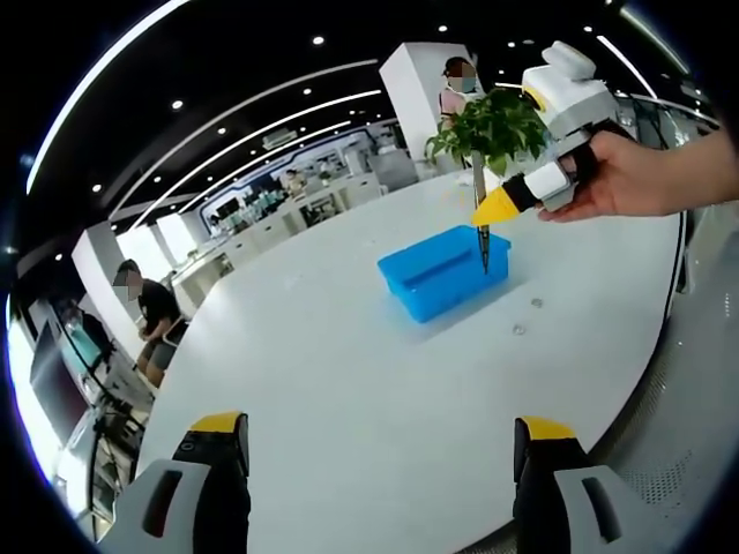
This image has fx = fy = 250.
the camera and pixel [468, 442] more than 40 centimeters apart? nope
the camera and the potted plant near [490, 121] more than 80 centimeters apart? nope
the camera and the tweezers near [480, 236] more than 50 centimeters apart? nope
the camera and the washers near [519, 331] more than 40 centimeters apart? nope
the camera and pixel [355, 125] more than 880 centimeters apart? nope
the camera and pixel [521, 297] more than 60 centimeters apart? nope
